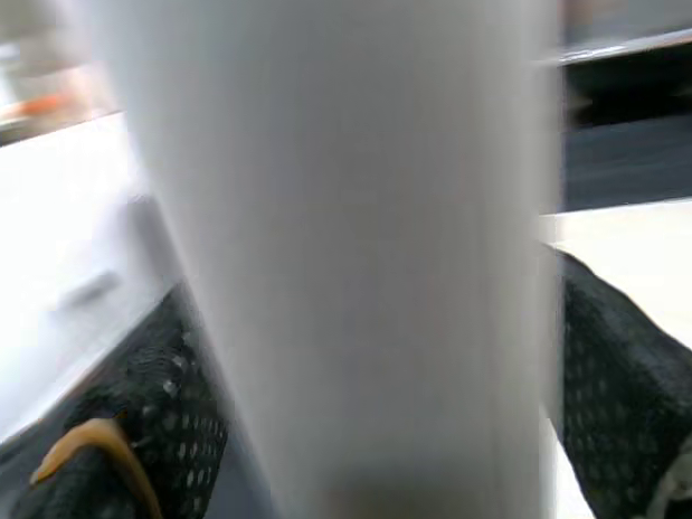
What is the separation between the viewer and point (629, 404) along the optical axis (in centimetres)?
5.8

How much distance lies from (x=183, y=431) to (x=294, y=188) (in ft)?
0.126

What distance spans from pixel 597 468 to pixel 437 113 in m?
0.056

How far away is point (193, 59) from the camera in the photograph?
44mm

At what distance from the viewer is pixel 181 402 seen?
6.1cm

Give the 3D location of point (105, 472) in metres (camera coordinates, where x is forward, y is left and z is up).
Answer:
(0.053, 0.028, -0.025)

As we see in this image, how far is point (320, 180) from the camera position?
0.046 m

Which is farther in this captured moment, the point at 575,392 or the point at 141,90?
the point at 575,392

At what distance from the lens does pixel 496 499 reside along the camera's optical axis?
62mm

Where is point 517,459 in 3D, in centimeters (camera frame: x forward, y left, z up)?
(6.0, -2.3, -2.6)

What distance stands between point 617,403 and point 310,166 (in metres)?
0.052

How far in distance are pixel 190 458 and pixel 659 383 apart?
0.062m

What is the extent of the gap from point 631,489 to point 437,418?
2.8 centimetres

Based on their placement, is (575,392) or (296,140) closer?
(296,140)

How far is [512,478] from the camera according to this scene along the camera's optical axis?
6.1cm

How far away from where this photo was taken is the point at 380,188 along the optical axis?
0.150 ft

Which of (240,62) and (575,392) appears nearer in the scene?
(240,62)

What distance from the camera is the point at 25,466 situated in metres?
0.288

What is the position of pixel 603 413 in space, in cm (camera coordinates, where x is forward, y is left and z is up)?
(6.3, -3.6, -2.2)

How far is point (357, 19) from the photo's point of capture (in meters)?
0.039
